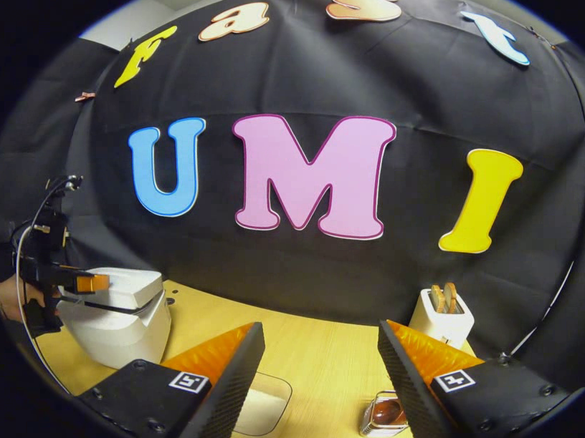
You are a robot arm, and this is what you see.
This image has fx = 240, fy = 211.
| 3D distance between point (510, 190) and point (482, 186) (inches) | 3.6 |
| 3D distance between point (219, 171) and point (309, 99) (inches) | 11.3 |
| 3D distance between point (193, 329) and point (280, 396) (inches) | 13.9 |
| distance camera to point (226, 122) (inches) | 19.5 |
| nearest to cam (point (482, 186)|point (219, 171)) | point (482, 186) |
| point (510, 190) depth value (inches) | 13.9 |
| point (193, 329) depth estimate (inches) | 22.0 |
